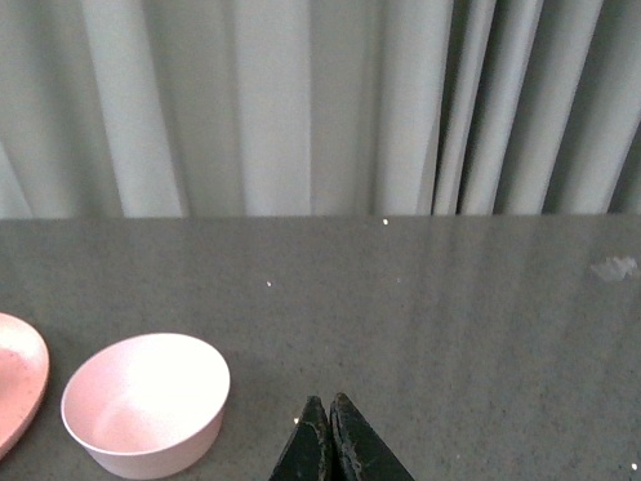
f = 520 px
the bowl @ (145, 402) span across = 12 centimetres
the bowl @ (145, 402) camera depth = 41 centimetres
